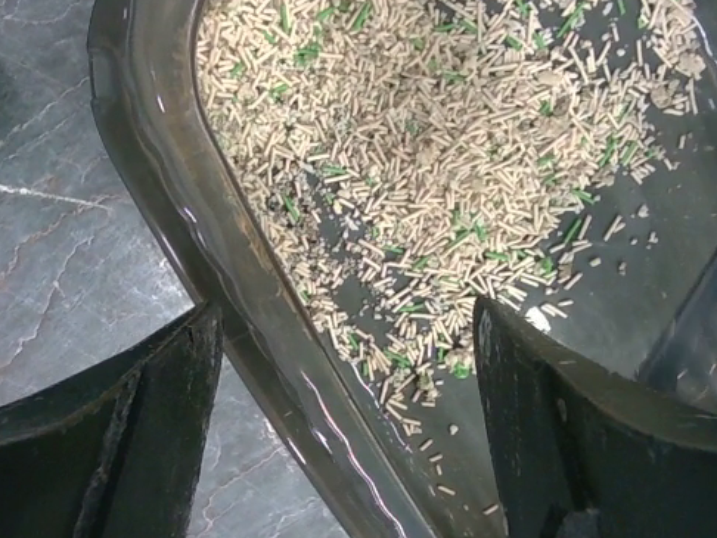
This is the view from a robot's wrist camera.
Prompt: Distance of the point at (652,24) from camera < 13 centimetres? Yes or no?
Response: no

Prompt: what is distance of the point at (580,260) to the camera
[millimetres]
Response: Approximately 268 millimetres.

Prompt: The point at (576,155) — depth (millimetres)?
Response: It's about 256 millimetres away.

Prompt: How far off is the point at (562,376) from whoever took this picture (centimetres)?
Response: It's roughly 9.3 centimetres from the lens.

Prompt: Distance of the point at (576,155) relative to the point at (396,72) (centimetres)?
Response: Somewhere around 9.0 centimetres.

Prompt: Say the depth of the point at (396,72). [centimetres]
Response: 23.3 centimetres.

